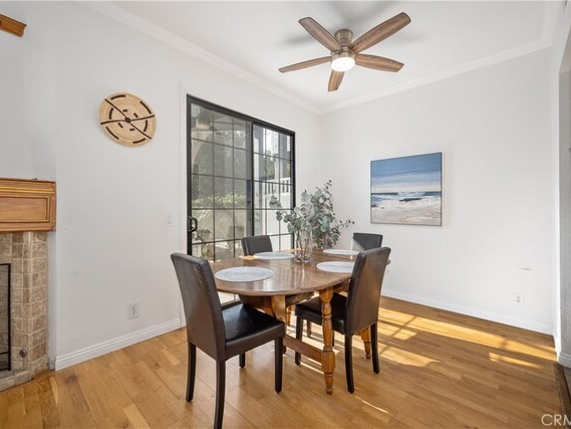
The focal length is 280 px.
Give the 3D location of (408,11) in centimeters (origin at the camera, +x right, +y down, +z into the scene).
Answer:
(98, -162, 220)

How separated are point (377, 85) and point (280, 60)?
4.40ft

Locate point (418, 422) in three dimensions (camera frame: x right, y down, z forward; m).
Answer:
(0.73, 1.13, 1.51)

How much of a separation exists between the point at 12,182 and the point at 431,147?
3840mm

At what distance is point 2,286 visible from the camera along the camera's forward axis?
1915 millimetres

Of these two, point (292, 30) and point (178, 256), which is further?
point (292, 30)

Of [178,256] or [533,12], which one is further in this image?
[533,12]

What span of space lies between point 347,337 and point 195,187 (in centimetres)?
207

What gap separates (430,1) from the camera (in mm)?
2107

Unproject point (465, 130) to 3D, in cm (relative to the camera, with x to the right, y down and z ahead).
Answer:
(198, -93, 304)

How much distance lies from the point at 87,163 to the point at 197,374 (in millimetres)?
1781

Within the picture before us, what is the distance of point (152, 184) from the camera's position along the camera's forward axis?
8.19ft

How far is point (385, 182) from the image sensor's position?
359 centimetres

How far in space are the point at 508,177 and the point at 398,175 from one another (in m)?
1.08

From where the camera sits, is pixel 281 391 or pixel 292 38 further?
pixel 292 38

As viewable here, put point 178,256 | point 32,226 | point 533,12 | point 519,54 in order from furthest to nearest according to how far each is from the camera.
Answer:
point 519,54
point 533,12
point 32,226
point 178,256

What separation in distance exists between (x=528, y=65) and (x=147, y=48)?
3.59m

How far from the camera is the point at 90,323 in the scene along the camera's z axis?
2142 millimetres

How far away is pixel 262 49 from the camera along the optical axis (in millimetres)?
2774

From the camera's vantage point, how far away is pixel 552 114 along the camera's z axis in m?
2.46

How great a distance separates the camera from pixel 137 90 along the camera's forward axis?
7.90ft

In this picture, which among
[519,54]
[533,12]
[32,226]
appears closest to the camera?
[32,226]

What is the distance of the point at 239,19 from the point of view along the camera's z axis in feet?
7.66
